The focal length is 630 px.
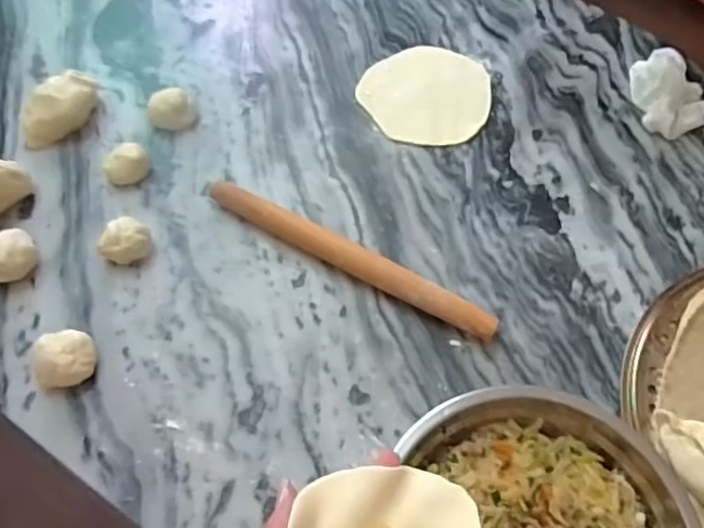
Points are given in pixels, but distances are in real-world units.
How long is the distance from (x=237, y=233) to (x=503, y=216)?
24.5cm

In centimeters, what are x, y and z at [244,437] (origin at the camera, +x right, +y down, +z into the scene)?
(-8.5, 13.8, 50.0)

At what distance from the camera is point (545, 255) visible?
56.1 cm

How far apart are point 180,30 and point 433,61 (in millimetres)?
284

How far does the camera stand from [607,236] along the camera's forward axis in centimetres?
57.1

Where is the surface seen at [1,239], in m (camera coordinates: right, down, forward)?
(-0.312, -0.022, 0.561)

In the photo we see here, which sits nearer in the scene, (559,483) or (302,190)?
(559,483)

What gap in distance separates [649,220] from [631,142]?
0.087 meters

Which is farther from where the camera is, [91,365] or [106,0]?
[106,0]

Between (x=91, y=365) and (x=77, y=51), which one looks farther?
(x=77, y=51)

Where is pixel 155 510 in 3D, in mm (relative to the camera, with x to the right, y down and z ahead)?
(-150, 188, 481)

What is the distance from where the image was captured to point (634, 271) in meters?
0.554

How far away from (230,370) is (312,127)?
25.7 cm

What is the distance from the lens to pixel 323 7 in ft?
2.322

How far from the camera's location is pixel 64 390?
1.717 ft

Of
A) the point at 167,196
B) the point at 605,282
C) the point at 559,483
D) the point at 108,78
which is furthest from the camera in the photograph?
the point at 108,78

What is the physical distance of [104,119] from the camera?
65.6 cm

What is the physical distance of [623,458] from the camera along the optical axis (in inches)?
17.53

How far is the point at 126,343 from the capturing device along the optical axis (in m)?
0.543

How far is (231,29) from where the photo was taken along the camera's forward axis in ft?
2.289

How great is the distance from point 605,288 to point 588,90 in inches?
8.64

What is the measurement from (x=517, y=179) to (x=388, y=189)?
123 millimetres

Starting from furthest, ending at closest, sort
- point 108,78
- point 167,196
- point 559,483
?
point 108,78, point 167,196, point 559,483
